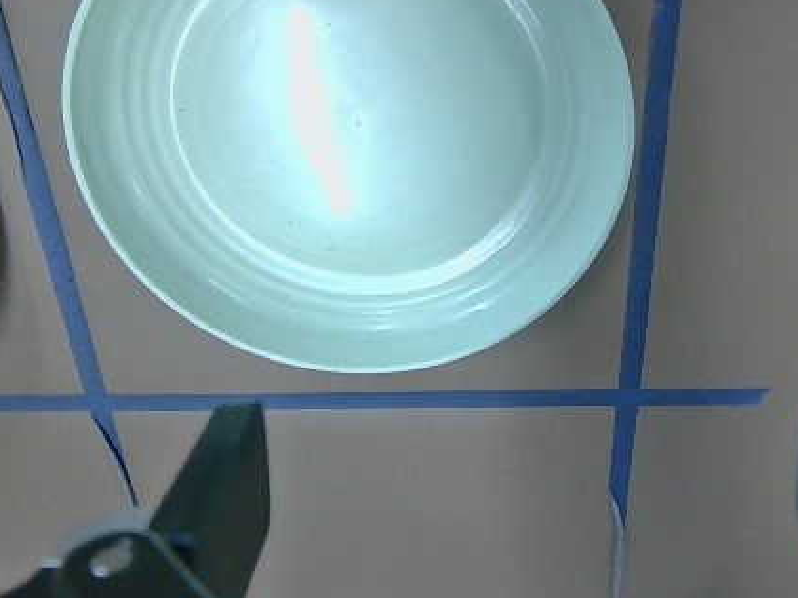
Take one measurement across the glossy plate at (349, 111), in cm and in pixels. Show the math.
Physical size ≈ 19.2 cm
Edges: (63, 111), (631, 111)
Size in the image = 631 - 63 = 568 px
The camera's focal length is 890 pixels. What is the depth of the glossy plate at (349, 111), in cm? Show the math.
Distance from the camera = focal length × physical size / size in the image = 890 × 19.2 / 568 = 30.1 cm
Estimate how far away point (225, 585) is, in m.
0.12
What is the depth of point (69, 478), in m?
0.42
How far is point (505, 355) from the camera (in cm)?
38.3
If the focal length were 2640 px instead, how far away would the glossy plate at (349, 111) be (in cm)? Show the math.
Distance from the camera = focal length × physical size / size in the image = 2640 × 19.2 / 568 = 89.2 cm
